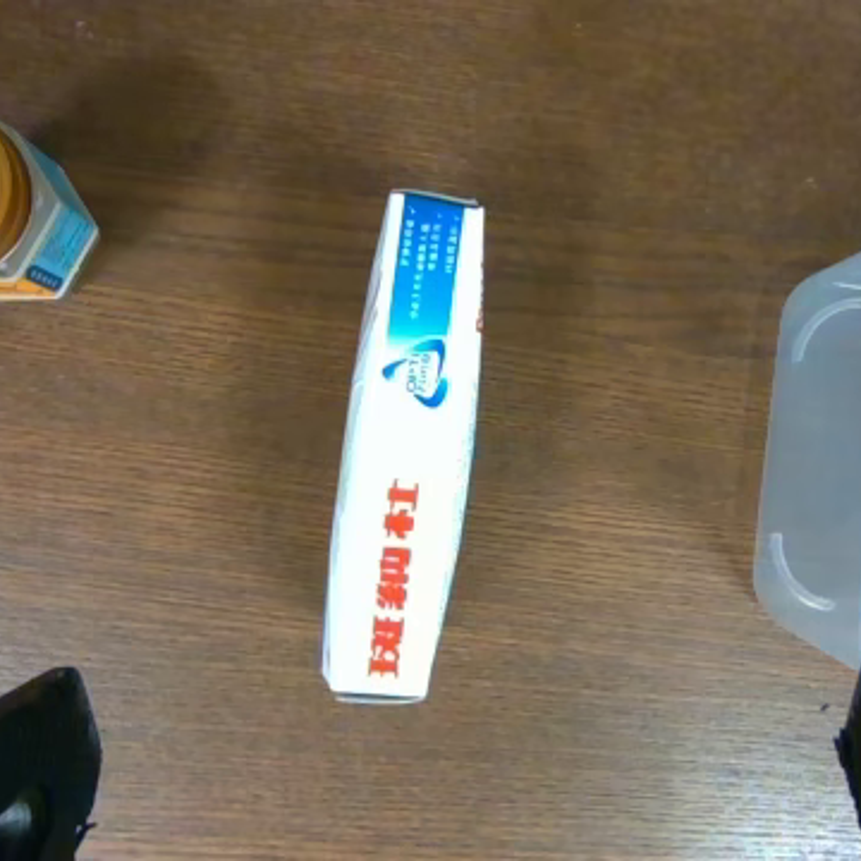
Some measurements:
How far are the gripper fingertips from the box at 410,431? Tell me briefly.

Distance from the fingertips to the box at 410,431: 9.9 cm.

